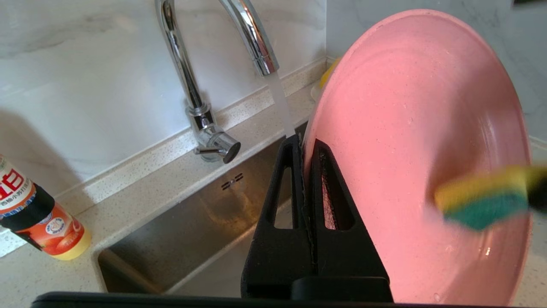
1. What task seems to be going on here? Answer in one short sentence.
A plate is being washed with a sponge at a sink.
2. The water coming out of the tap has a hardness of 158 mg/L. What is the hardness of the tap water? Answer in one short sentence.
The tap water has a hardness of 158 mg/L.
3. Distance, the plate seen at (419, 150) to the chrome tap seen at (252, 39)? Answer in cm. Number only.
18.6
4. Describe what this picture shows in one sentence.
A black gripper holds a pink plate over a metal sink with a running tap, while a yellow and green sponge is held against the plate and a bottle stands on the counter to the left.
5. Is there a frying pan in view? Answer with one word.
No
6. Assess if the chrome tap seen at (252, 39) is at a larger distance from the camera than the plate seen at (419, 150).
Yes
